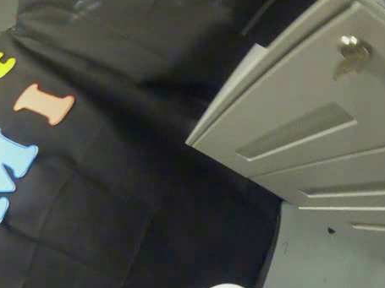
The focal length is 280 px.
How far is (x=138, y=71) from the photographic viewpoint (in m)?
1.077

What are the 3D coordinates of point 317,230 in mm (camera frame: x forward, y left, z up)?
(905, -466, -356)

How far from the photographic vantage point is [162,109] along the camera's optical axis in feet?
3.932

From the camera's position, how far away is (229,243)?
3.534 feet

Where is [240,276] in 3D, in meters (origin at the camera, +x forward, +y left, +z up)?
(1.016, -0.194, -0.629)

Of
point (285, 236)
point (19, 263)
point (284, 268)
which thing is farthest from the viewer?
point (285, 236)

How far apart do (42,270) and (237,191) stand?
90.9 centimetres

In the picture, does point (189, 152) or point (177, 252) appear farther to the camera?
point (189, 152)

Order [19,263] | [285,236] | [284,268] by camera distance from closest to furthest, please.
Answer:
[19,263] < [284,268] < [285,236]

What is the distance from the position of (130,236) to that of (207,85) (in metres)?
0.701

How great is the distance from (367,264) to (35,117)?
1.387 m

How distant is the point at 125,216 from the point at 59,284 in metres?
0.395

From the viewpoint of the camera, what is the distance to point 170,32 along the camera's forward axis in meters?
0.917

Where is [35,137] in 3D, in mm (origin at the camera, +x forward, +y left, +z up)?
(1057, 667, 78)

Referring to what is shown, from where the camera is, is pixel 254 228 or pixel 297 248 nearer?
pixel 297 248

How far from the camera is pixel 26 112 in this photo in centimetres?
110.0

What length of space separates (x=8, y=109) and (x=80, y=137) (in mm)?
427

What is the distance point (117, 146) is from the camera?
1.126 meters

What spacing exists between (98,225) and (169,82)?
0.675 m

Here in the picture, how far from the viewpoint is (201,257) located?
100.5cm

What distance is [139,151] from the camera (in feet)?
3.750

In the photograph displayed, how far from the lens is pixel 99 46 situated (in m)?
1.062

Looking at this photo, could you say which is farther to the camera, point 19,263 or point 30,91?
point 30,91
